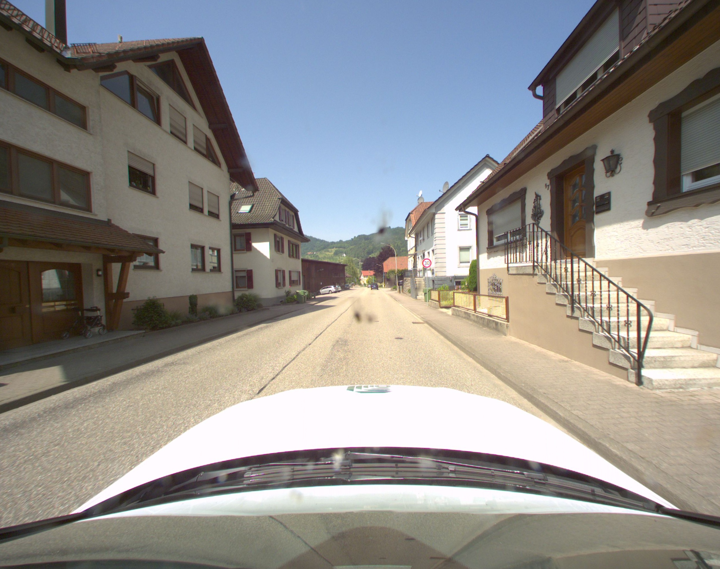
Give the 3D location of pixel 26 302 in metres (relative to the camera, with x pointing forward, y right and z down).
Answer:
(6.56, -8.25, 0.48)

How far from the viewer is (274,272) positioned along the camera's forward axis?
73.8 feet

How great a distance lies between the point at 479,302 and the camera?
8.78m

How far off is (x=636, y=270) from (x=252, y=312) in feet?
50.8

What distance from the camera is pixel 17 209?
6.11 m

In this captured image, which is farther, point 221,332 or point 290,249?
point 290,249

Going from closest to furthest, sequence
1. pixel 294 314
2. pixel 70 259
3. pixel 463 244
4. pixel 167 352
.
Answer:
pixel 167 352
pixel 70 259
pixel 294 314
pixel 463 244

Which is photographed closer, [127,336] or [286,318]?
[127,336]

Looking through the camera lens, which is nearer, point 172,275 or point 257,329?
point 257,329

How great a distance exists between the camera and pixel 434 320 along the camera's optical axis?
10.2 metres

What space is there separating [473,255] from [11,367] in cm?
2119

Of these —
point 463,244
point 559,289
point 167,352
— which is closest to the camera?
point 559,289

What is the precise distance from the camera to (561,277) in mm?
5238

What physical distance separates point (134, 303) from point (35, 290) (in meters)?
2.73

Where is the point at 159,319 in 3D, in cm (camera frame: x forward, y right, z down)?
(907, -690, 120)

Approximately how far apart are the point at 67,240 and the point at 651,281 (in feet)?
37.1

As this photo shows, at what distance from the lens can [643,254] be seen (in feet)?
14.7

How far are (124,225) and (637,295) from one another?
13.7 metres

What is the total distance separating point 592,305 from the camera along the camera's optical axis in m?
4.39

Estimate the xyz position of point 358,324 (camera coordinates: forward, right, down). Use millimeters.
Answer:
(10296, -261, 1549)

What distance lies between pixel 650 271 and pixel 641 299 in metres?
0.48

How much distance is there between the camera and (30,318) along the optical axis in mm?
6597

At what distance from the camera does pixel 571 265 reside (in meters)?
5.51
